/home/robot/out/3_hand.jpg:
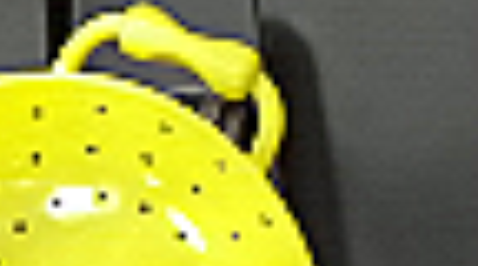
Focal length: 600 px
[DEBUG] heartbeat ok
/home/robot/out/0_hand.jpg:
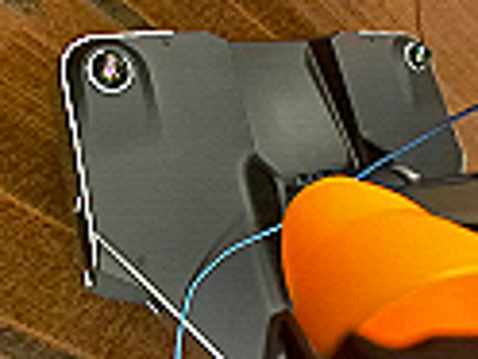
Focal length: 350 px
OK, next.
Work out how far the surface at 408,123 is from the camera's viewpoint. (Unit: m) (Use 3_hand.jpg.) It's 0.381 m away.
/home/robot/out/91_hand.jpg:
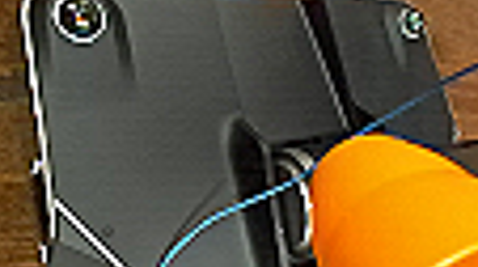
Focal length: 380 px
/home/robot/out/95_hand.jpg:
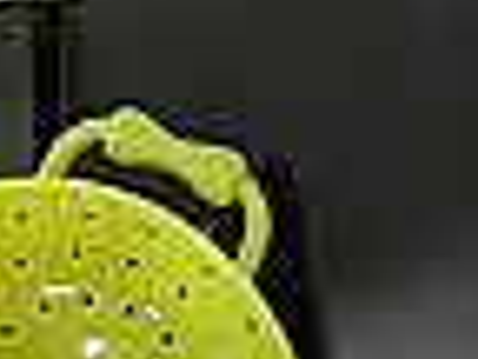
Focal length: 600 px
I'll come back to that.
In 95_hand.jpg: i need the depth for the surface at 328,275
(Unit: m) I'd estimate 0.386 m.
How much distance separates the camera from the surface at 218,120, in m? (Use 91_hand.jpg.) 0.468 m, roughly.
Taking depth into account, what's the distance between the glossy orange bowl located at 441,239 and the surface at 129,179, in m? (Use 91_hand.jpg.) They're about 0.346 m apart.
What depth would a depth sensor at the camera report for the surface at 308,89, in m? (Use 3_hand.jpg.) Roughly 0.403 m from the viewpoint.
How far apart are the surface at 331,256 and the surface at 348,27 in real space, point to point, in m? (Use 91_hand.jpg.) They're about 0.523 m apart.
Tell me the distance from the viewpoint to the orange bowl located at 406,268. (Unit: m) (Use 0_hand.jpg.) The camera is 0.117 m from the orange bowl located at 406,268.
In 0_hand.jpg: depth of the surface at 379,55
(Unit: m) I'd say 0.614 m.
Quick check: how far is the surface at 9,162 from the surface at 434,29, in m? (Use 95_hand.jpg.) I get 0.350 m.
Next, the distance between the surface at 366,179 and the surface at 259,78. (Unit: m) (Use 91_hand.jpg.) Around 0.405 m, point to point.
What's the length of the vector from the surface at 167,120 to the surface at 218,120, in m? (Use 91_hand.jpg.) My estimate is 0.061 m.
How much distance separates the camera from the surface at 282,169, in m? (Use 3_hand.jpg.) About 0.398 m from the camera.
